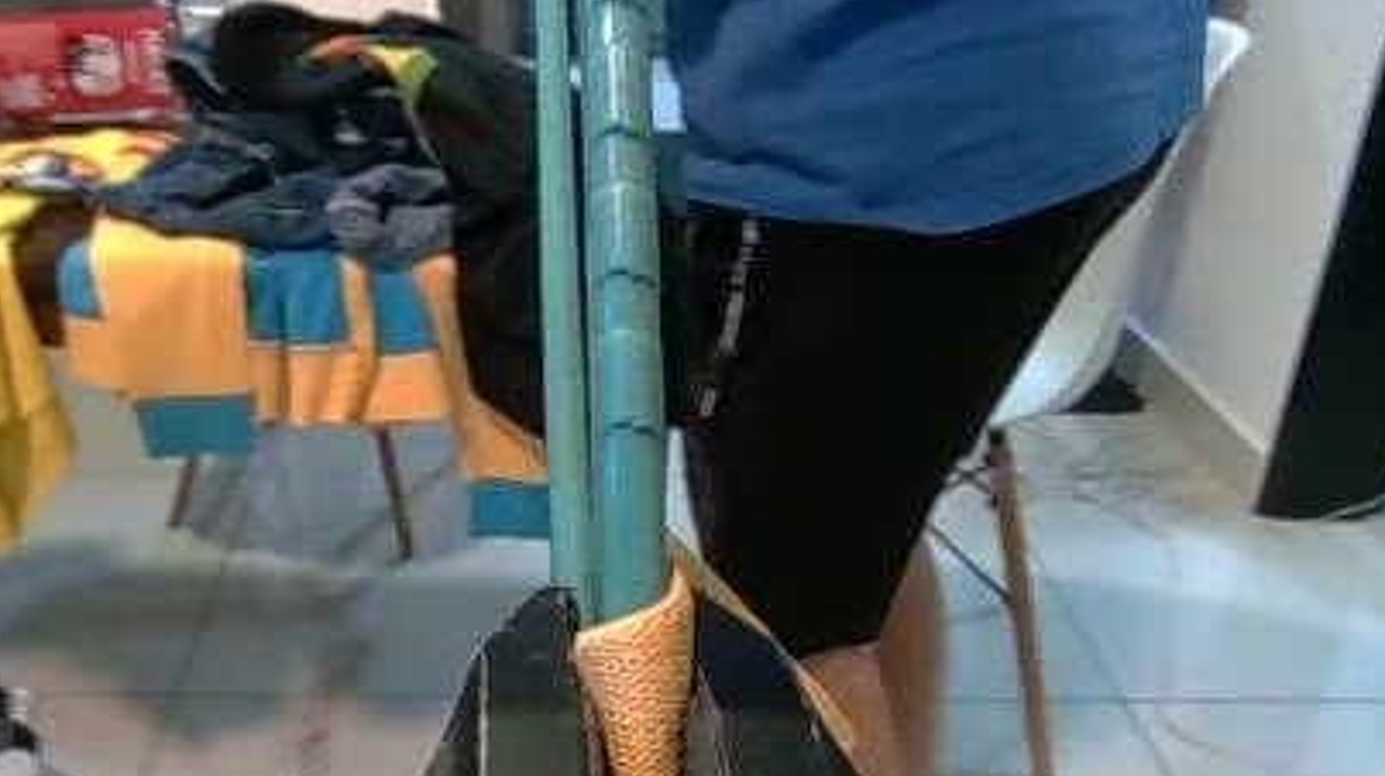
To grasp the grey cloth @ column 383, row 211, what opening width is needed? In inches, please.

about 3.4in

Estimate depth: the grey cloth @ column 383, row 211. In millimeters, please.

about 976mm

